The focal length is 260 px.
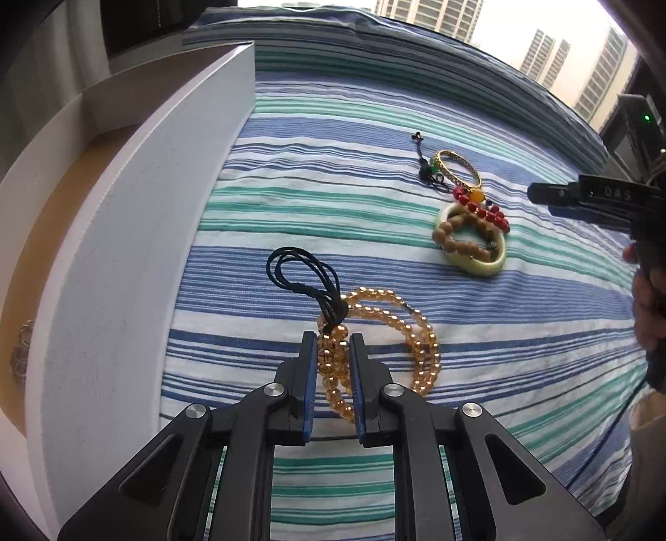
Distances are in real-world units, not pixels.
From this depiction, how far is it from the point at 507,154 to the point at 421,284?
1.102ft

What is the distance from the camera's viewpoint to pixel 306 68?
0.367m

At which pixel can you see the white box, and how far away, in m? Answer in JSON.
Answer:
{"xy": [125, 266], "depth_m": 0.095}

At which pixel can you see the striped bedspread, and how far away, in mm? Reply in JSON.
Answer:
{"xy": [416, 104], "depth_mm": 346}

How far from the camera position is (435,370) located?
0.478 ft

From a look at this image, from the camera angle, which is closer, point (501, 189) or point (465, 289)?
point (465, 289)

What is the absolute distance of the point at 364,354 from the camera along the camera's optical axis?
0.101 m

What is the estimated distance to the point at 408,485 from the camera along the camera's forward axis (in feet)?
0.139

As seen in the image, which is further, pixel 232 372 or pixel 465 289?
pixel 465 289

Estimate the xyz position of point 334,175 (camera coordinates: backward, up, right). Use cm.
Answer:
(-22.8, 9.2, 0.3)

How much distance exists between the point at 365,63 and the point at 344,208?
1.234 ft

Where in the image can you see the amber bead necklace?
(387,329)

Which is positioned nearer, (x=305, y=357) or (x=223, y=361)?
(x=305, y=357)

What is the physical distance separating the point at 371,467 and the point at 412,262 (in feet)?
0.482

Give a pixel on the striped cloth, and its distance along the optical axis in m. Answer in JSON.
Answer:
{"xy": [333, 217], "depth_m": 0.201}

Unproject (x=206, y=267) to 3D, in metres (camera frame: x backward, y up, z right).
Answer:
(-0.168, 0.005, -0.089)

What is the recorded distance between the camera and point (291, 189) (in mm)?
211

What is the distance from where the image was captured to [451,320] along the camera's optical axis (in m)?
0.171

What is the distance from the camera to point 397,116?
0.309 m

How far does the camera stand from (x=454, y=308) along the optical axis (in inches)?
6.89

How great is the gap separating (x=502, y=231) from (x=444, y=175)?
87 millimetres
